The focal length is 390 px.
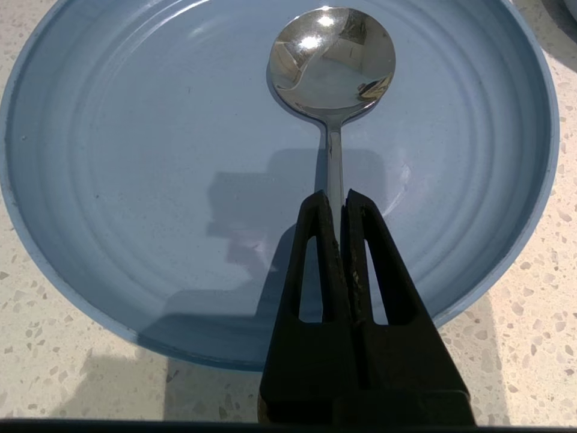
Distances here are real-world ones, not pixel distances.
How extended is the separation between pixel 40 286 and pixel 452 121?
6.90 inches

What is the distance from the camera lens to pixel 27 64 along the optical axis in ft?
0.502

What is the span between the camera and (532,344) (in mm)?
133

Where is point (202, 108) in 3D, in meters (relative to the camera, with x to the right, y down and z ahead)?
(-0.037, -0.046, 0.171)

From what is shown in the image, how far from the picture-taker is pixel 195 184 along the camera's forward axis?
0.159 metres

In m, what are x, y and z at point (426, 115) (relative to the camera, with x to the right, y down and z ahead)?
(0.058, -0.043, 0.164)

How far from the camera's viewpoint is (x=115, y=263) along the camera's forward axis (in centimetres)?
14.6

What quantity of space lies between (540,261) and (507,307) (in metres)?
0.023

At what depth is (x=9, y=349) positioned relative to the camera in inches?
5.57

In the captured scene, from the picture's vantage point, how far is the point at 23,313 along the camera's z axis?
0.147 m

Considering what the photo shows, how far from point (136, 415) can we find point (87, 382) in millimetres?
21

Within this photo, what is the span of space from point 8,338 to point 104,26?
0.130 metres

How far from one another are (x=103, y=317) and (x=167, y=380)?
0.102 ft

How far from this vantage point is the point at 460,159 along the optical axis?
0.506 feet

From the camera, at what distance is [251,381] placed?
0.434 feet

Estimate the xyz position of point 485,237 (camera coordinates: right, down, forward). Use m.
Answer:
(0.069, 0.007, 0.136)

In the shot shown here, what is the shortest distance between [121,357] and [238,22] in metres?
0.151

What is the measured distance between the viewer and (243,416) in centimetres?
12.9
